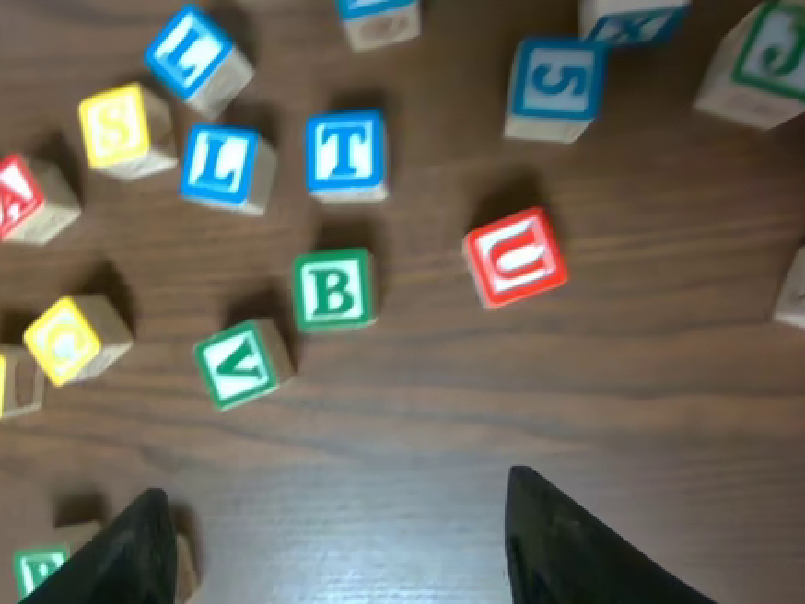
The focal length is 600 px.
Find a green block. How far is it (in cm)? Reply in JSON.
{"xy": [334, 273], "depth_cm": 23.8}
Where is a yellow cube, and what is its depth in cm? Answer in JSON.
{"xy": [80, 334], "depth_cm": 26.3}
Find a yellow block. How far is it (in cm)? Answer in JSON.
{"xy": [113, 116], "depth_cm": 25.8}
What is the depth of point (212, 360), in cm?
25.0
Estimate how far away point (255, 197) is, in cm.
25.4
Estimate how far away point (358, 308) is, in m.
0.24
